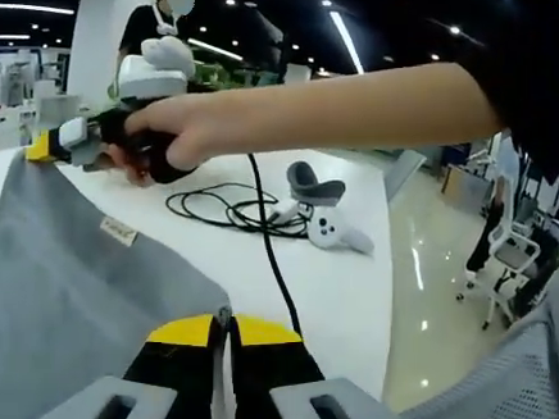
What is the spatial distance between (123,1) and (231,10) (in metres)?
2.123

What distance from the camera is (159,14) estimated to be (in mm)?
1191

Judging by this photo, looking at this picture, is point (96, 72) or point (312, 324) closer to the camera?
point (312, 324)

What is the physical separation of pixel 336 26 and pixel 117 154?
5.098 m

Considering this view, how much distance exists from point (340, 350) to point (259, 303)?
11.8 cm

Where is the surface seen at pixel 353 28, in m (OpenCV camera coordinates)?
(1.454, -3.143, 3.955)

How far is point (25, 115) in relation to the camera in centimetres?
153.9

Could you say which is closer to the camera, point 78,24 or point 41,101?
point 41,101

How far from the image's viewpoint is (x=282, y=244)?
1.602ft

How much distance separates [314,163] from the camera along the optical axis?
1293 mm

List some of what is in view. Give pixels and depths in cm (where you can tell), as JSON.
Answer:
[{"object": "grey towel", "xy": [14, 303]}, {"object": "white controller", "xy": [340, 230], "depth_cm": 50.2}, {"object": "small label", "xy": [118, 231]}, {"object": "black cable", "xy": [231, 208]}, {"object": "grey stand", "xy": [308, 186]}]

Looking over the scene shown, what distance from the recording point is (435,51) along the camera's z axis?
4048 millimetres

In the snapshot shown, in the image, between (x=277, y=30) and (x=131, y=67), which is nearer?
(x=131, y=67)

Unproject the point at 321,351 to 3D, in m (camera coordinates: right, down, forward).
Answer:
(0.052, 0.159, 0.275)

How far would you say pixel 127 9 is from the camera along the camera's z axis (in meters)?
2.211

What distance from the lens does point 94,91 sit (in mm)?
2412

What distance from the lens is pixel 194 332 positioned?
9.1 cm

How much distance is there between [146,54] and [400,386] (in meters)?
1.557
